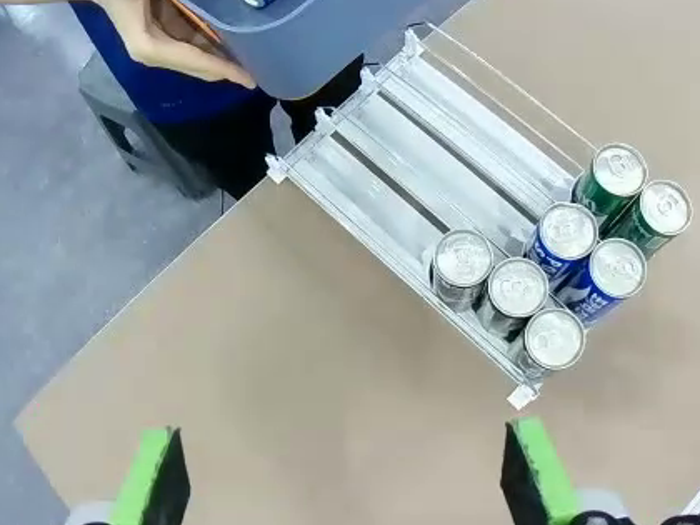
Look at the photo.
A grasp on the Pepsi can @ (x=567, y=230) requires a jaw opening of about 6.4 centimeters.
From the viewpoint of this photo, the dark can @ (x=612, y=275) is 46.6 centimeters away.
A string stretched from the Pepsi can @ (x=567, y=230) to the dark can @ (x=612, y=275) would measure 5.4 centimeters.
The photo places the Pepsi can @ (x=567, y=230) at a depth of 48.3 centimeters.
